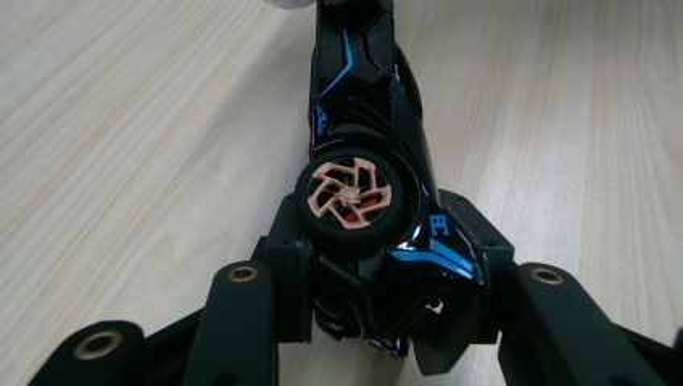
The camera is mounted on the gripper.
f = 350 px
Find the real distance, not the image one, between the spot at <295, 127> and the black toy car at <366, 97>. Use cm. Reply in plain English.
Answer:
Around 7.7 centimeters.
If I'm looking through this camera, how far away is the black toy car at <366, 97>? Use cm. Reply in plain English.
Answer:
Looks like 9.3 centimeters.
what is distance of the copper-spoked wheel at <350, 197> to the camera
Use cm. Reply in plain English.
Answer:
It's 7.7 centimeters away.
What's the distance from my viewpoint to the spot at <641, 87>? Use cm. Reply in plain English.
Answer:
Roughly 17.0 centimeters.
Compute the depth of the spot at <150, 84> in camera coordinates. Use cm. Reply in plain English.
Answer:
Somewhere near 18.1 centimeters.
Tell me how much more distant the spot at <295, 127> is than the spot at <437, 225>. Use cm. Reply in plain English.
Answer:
I'd say 8.9 centimeters.
